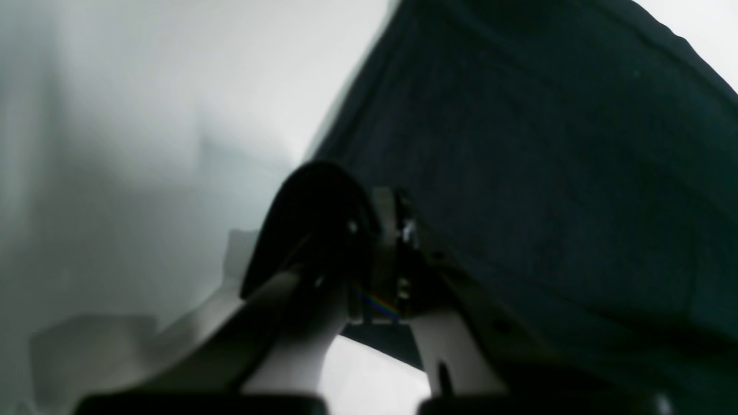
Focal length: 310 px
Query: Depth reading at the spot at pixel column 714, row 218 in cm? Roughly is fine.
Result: Around 23 cm
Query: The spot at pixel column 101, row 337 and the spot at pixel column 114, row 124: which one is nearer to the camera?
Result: The spot at pixel column 101, row 337
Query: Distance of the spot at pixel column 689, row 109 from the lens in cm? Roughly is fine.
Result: Around 25 cm
